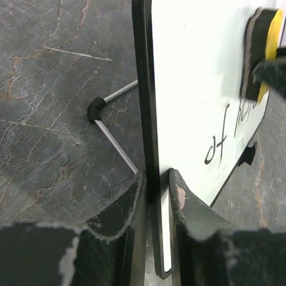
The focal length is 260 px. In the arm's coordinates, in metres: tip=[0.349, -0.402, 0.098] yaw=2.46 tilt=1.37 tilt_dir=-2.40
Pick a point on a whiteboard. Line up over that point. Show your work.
Whiteboard: pixel (190, 89)
Where the gripper would land: (97, 203)
Offset right in the image ≈ -0.005 m, ignoring height (the point only appears right of the landing spot because of the viewpoint)
Offset up in the image ≈ 0.037 m
Image right, in the arm's axes = (cos(yaw), sin(yaw)) = (cos(2.46), sin(2.46)) = (-0.777, 0.630)
Image up, in the arm's axes = (-sin(yaw), cos(yaw)) = (-0.630, -0.777)
Move = offset right · image right + offset up · image up = -0.005 · (-0.777, 0.630) + 0.037 · (-0.630, -0.777) = (-0.019, -0.032) m
Target = tip + move = (0.349, -0.402) + (-0.019, -0.032) = (0.330, -0.434) m
Length of the move = √((-0.019)² + (-0.032)²) = 0.037 m
Lined up already (within 0.02 m)? 0.037 ≥ 0.02, so no
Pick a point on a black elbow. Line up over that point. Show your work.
Black elbow: pixel (95, 110)
Where the gripper would land: (97, 203)
Offset right in the image ≈ -0.013 m
Offset up in the image ≈ 0.083 m
Image right, in the arm's axes = (cos(yaw), sin(yaw)) = (cos(2.46), sin(2.46)) = (-0.777, 0.630)
Image up, in the arm's axes = (-sin(yaw), cos(yaw)) = (-0.630, -0.777)
Move = offset right · image right + offset up · image up = -0.013 · (-0.777, 0.630) + 0.083 · (-0.630, -0.777) = (-0.042, -0.073) m
Target = tip + move = (0.349, -0.402) + (-0.042, -0.073) = (0.307, -0.475) m
Length of the move = √((-0.042)² + (-0.073)²) = 0.084 m
Lined up already (within 0.02 m)? 0.084 ≥ 0.02, so no
